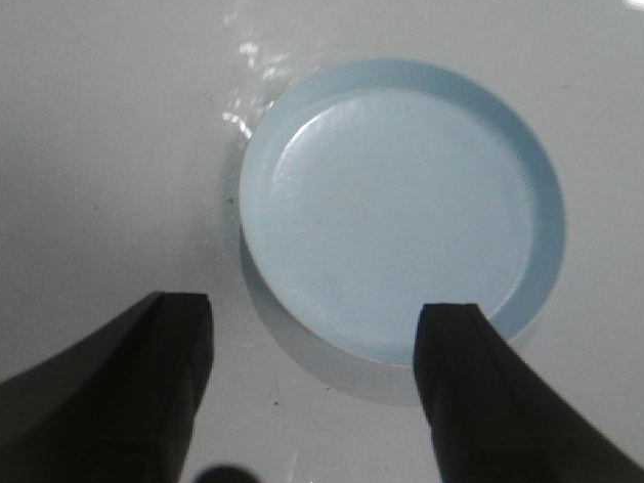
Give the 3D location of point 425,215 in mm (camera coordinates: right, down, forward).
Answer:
(61, -15, 295)

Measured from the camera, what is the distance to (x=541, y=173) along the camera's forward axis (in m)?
0.306

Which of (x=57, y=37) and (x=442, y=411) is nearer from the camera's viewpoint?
(x=442, y=411)

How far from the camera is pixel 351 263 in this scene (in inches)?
11.15

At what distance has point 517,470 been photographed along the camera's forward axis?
7.3 centimetres

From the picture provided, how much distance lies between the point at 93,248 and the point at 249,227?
84 millimetres

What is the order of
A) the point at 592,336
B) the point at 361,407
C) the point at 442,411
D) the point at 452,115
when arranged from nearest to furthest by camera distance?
the point at 442,411
the point at 361,407
the point at 592,336
the point at 452,115

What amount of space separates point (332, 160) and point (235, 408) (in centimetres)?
14.7

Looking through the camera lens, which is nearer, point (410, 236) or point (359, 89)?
point (410, 236)

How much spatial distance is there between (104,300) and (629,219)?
0.305 m

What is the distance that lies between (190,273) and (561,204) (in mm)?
217

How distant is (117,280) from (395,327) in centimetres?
15.2

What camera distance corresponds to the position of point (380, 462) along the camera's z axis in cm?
25.9

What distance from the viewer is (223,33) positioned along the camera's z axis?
31.6 centimetres

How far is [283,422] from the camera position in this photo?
260mm

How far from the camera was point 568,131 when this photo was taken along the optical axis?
317 millimetres

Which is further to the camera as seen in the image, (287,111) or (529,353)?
(287,111)

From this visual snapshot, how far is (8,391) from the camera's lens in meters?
0.075

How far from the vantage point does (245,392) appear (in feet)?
0.860

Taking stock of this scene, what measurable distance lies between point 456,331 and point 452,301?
186mm

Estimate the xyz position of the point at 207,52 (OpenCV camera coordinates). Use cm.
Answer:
(-7.2, -11.8, 31.1)

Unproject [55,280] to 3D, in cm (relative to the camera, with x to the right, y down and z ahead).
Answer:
(-14.1, 2.1, 26.8)

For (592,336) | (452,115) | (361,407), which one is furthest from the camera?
(452,115)
